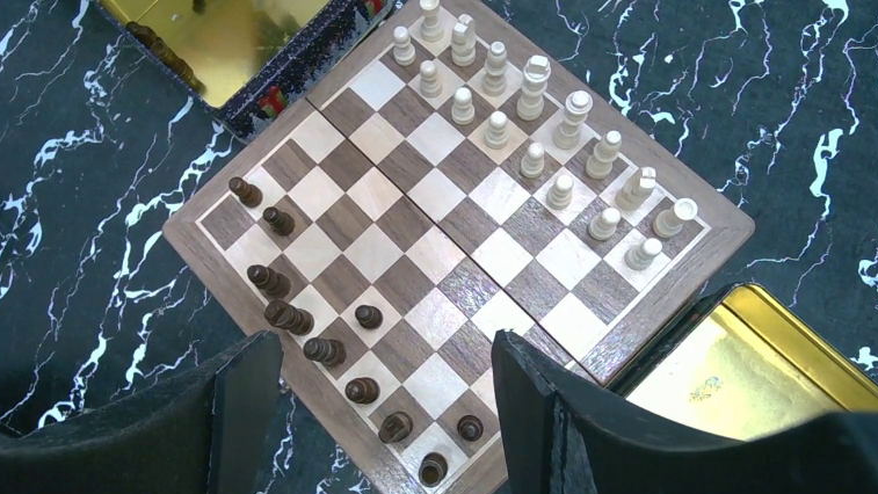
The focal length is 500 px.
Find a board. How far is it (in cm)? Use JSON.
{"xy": [430, 238], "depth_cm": 33.5}
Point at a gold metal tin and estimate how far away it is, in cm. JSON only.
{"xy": [229, 40], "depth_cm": 41.2}
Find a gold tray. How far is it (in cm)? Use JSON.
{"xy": [750, 376], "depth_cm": 31.3}
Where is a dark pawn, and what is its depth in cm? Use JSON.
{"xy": [269, 281], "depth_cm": 31.5}
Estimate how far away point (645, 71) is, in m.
0.367
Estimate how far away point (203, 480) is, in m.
0.094
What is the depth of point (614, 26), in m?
0.378
